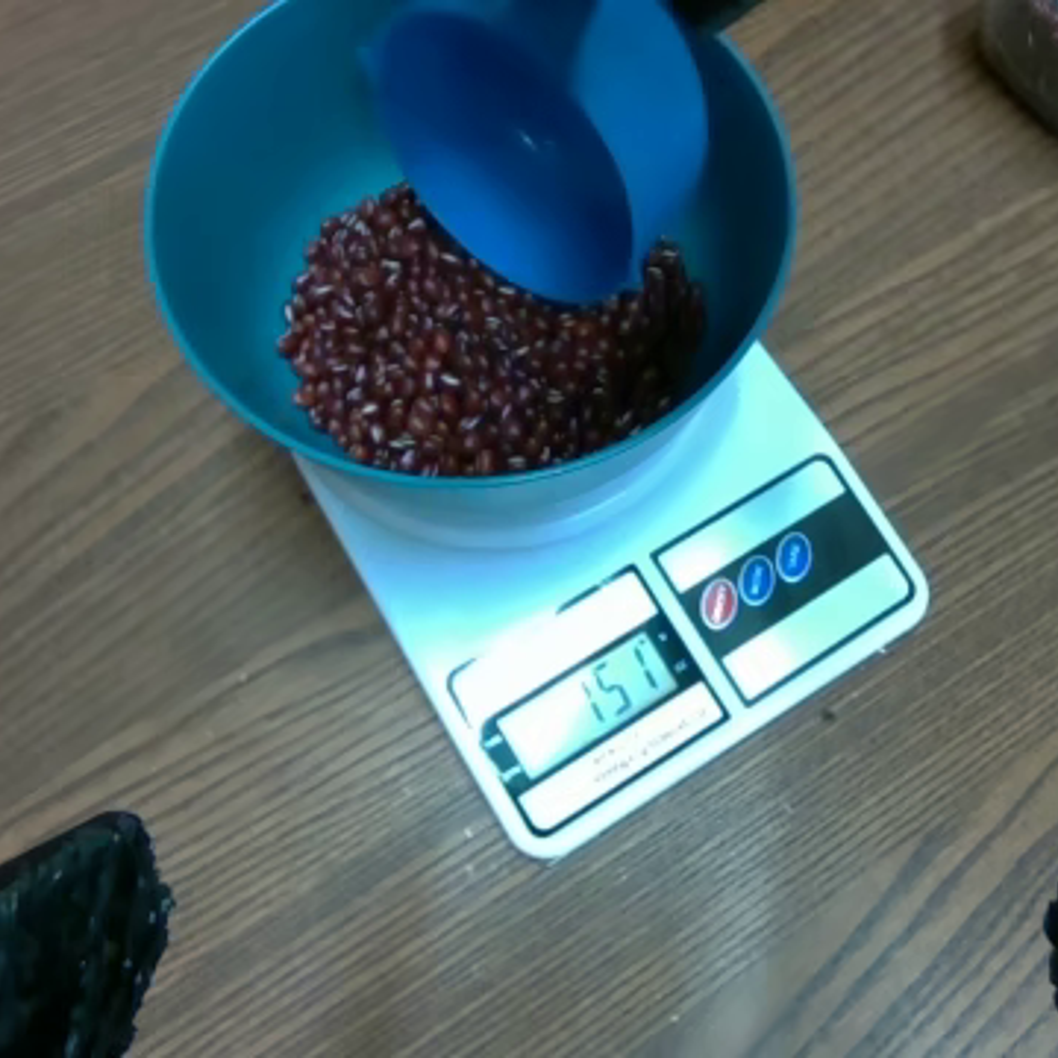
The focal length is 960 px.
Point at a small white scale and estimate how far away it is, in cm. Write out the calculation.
Pixel: (615, 633)
Edges: (414, 669), (823, 432)
Span in pixels = √((823 − 414)² + (669 − 432)²) = 473 px
Real span ≈ 15.1 cm
Distance from the camera = focal length × real span / span in pixels = 960 × 15.1 / 473 = 30.6 cm
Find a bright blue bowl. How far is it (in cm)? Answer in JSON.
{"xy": [268, 151], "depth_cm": 28.1}
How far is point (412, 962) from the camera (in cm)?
27.8
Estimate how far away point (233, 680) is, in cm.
30.4
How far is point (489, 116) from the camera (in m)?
0.26
